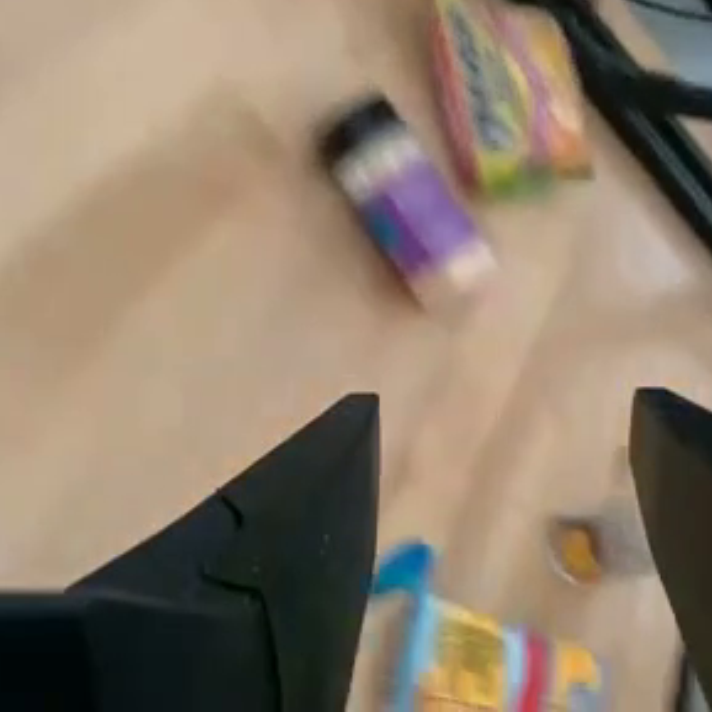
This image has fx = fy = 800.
Question: Jaw opening for the purple-labelled bottle?
Answer: 1.8 inches.

Question: The length of the purple-labelled bottle is what?
Answer: 4.3 inches.

